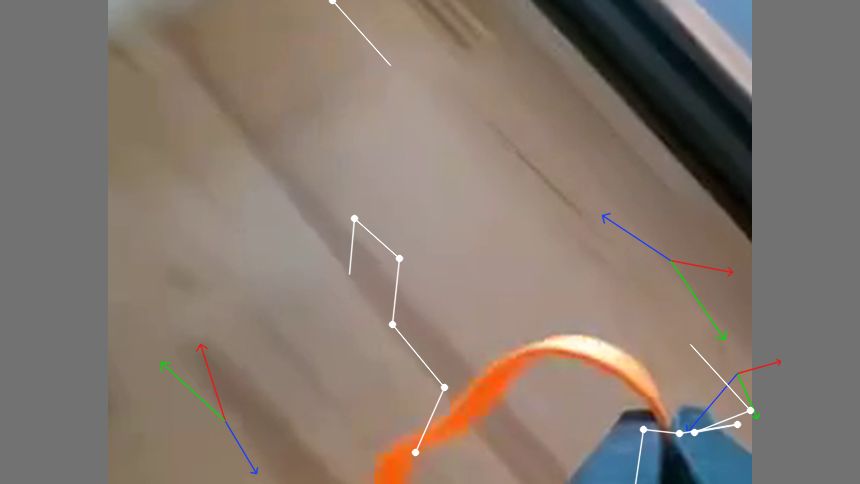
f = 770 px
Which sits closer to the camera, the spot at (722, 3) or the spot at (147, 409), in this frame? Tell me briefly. The nearer one is the spot at (147, 409).
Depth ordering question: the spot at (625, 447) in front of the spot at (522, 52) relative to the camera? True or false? true
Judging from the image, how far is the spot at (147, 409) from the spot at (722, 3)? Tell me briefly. roughly 1.332 m
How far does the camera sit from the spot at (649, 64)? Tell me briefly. Maybe 0.213 m.
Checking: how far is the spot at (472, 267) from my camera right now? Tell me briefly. The depth is 0.210 m.
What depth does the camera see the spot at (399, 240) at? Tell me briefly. 0.214 m.
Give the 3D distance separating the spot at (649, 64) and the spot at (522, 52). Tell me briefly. About 0.041 m.
